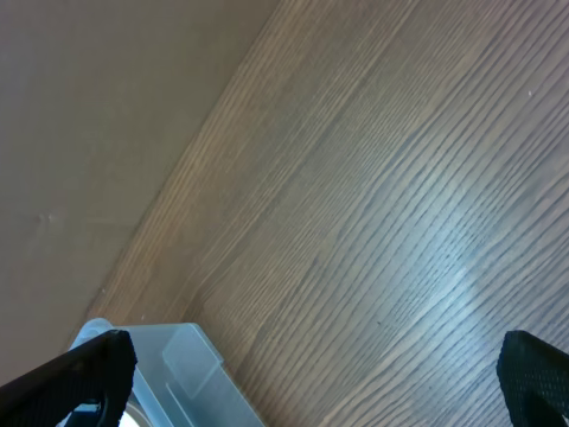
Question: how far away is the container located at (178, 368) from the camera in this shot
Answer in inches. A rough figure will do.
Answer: Estimated at 20 inches.

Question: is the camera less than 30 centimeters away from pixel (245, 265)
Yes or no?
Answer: No.

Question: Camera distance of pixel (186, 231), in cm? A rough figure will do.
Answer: Estimated at 53 centimeters.

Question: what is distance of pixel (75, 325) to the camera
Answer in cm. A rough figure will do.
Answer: Roughly 64 centimeters.

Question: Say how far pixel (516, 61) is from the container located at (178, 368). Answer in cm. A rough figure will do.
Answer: Roughly 52 centimeters.

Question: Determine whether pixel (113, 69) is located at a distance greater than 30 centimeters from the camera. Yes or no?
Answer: Yes.

